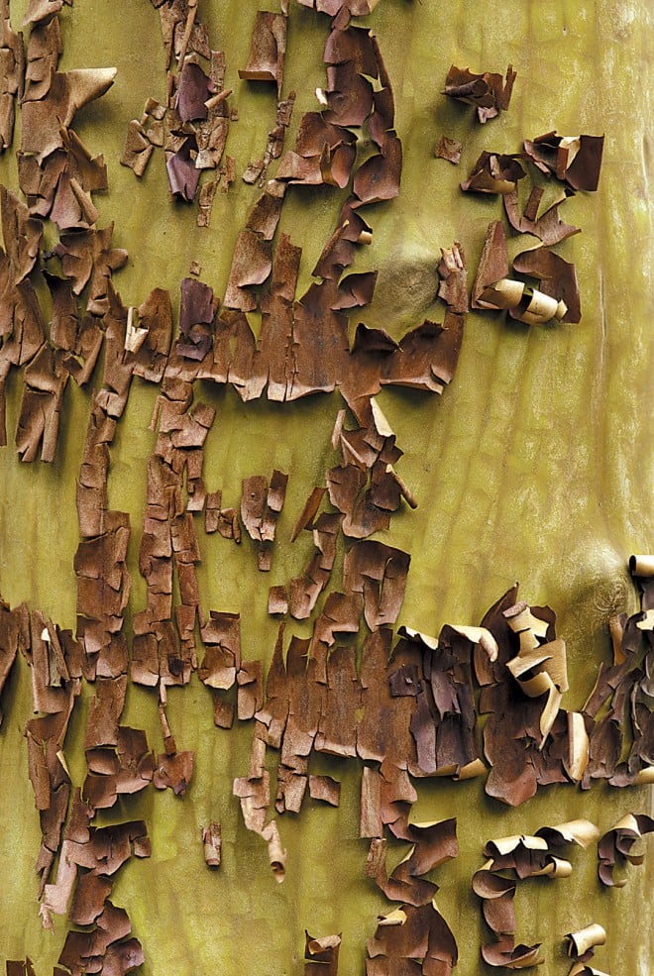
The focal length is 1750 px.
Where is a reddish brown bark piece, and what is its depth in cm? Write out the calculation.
Location: (516, 714)
Edge pixels: (504, 596), (526, 798)
Span in pixels = sqrt((526 - 504)**2 + (798 - 596)**2) = 203 px
Physical span ~ 8.5 cm
Depth = focal length * physical span / span in pixels = 1750 * 8.5 / 203 = 73.3 cm
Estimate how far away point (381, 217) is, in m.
0.723
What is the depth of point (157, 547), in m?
0.729
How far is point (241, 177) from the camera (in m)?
0.725
